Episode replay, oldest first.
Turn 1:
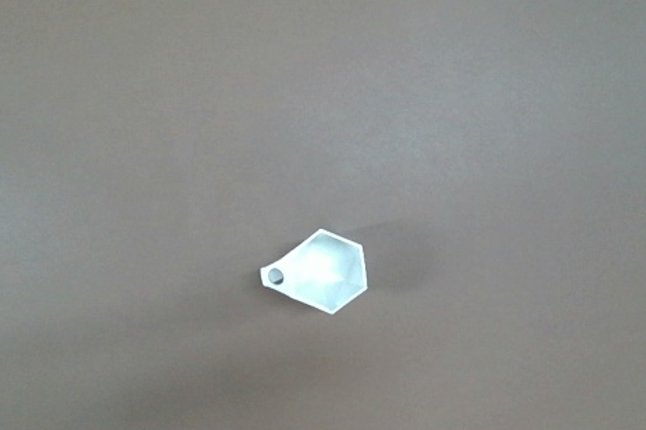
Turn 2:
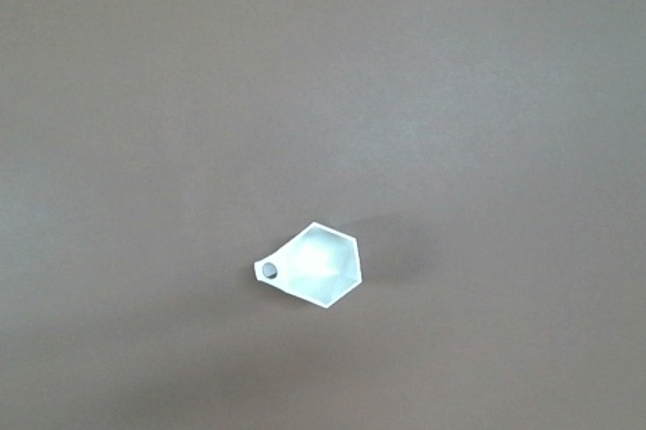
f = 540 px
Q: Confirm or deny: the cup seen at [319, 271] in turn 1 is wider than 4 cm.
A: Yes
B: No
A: A
